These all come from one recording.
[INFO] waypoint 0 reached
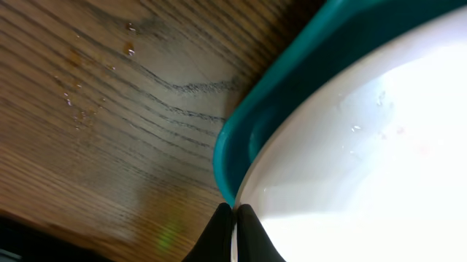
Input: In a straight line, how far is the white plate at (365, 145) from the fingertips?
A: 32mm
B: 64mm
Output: B
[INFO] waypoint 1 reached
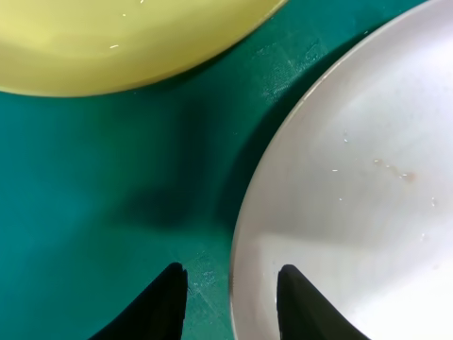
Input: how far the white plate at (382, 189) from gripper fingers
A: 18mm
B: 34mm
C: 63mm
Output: C
